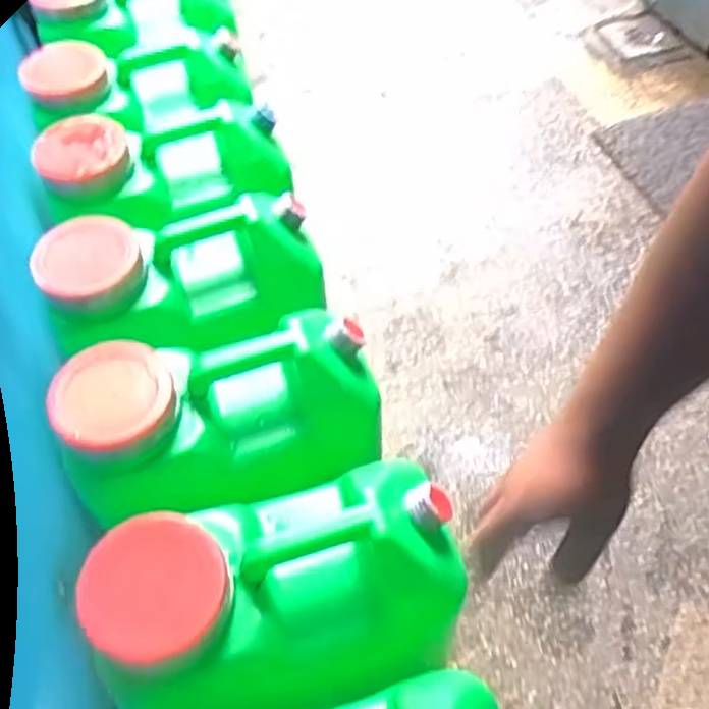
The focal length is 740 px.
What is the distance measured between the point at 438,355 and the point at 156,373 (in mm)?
610

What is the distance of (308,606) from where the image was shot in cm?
62.7

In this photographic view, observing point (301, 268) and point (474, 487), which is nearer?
point (301, 268)

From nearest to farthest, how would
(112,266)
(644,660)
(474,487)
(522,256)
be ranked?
1. (112,266)
2. (644,660)
3. (474,487)
4. (522,256)

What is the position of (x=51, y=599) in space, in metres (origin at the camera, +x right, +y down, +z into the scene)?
(-0.321, 0.260, 0.789)

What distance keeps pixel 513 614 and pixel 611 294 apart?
0.575 m

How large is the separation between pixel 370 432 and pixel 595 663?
454 millimetres

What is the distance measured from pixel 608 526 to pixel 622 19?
1.685 meters

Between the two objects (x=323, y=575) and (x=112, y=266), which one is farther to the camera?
(x=112, y=266)

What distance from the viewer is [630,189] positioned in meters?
1.440

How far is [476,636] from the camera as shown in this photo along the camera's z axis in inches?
38.15

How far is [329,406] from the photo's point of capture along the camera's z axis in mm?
753

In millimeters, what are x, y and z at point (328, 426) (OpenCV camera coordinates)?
(-27, 73, 760)

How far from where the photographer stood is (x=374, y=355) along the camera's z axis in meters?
1.294

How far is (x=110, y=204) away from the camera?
980 millimetres

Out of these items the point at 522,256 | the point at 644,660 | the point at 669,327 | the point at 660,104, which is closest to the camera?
the point at 669,327

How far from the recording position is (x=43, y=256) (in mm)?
813

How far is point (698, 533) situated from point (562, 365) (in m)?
0.324

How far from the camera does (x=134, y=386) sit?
72.3 cm

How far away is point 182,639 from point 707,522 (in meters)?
0.784

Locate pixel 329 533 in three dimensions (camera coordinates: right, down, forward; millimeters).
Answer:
(-21, 149, 620)

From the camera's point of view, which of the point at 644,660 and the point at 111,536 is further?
the point at 644,660

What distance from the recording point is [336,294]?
1.374 metres
